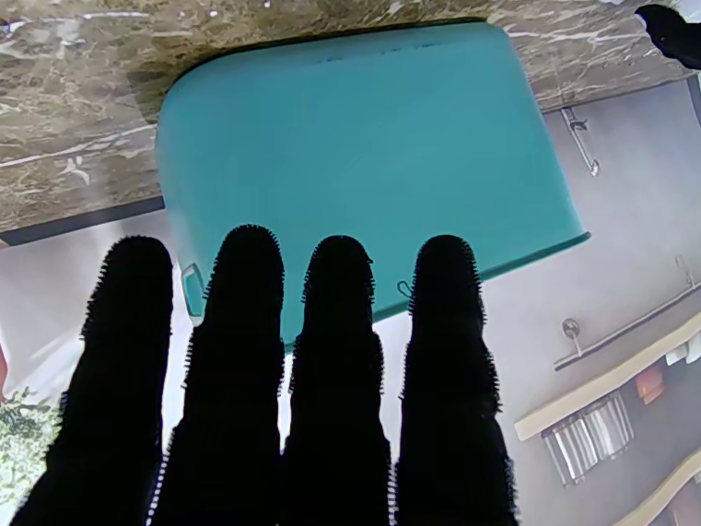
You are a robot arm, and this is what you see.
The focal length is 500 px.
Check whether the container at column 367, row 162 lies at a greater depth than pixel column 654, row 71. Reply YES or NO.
NO
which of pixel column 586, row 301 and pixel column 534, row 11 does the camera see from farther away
Pixel column 586, row 301
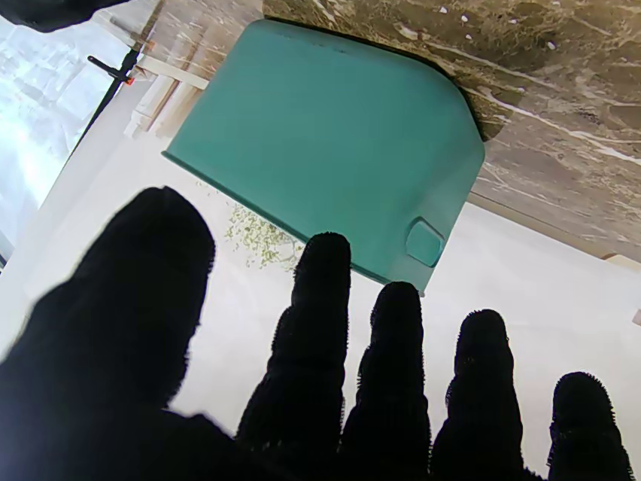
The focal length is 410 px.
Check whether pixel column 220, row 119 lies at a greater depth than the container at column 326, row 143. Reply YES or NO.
YES
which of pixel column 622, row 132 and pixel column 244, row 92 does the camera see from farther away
Pixel column 244, row 92
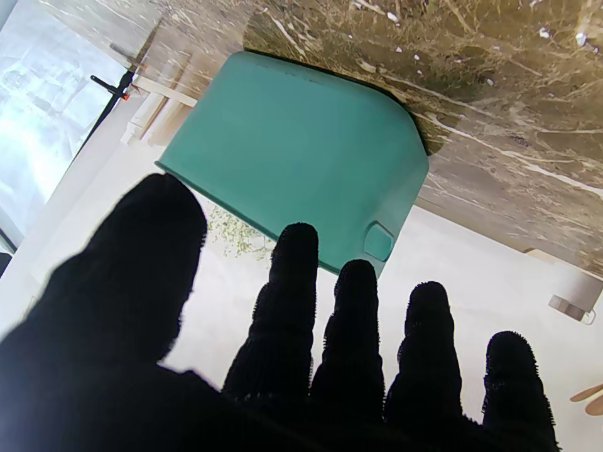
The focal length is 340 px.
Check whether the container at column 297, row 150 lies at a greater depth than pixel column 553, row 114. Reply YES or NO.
YES
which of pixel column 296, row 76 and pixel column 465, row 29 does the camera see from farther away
Pixel column 296, row 76
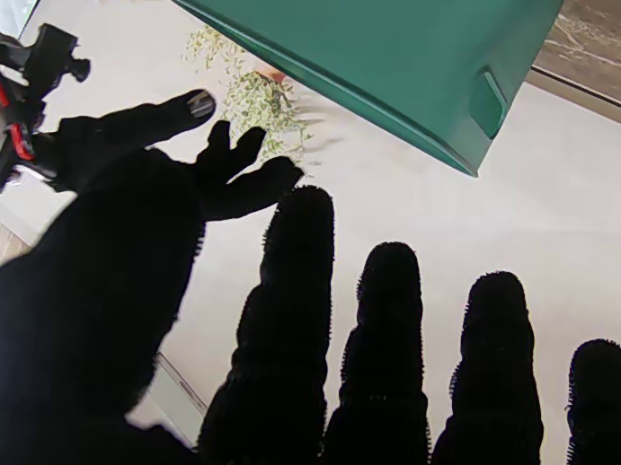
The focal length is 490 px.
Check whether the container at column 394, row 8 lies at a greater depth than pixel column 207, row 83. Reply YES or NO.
NO
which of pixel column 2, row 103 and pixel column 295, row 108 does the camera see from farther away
Pixel column 295, row 108
